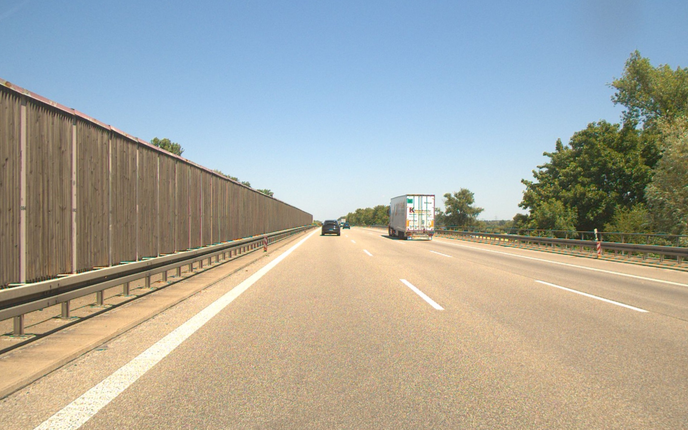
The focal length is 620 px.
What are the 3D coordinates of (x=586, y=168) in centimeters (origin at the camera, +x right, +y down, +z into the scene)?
(1793, -326, 4563)

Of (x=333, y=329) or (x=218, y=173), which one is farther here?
(x=218, y=173)

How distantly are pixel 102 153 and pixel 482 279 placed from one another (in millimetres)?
10139

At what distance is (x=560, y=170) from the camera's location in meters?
48.9

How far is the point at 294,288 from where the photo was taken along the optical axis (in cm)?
1424

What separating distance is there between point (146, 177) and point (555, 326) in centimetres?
1152

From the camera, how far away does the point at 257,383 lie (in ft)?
19.4

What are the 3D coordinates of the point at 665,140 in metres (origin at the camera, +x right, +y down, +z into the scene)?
(15.54, -3.45, 29.80)

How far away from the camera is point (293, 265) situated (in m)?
21.7

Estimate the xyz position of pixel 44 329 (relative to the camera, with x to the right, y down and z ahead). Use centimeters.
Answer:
(-388, 141, 817)

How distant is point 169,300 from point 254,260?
1146 centimetres

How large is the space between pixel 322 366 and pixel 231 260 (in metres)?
16.2

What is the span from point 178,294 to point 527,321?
652cm

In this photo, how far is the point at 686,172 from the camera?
94.5 ft

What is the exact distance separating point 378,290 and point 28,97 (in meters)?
7.81

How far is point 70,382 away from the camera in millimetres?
5857

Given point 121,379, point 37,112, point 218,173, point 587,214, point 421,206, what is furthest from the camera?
point 421,206

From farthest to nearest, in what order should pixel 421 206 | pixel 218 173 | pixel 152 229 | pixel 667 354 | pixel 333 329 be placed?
pixel 421 206, pixel 218 173, pixel 152 229, pixel 333 329, pixel 667 354

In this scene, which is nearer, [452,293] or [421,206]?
[452,293]

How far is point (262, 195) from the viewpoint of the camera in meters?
45.6

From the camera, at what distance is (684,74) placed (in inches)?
2553

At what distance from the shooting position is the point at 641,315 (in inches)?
413
